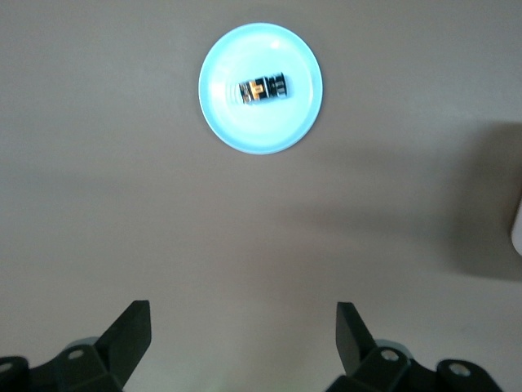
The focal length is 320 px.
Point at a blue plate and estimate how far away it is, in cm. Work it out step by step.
Pixel: (302, 122)
Edge pixels: (260, 23), (260, 153)
Size in the image = 153 − 23 = 130 px
Real size ≈ 18.9 cm
Depth = focal length × real size ÷ size in the image = 320 × 18.9 ÷ 130 = 46.5 cm
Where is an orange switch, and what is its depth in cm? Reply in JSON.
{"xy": [263, 88], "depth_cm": 45.5}
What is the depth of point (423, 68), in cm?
46.5
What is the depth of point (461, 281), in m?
0.546
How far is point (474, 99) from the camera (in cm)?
47.1
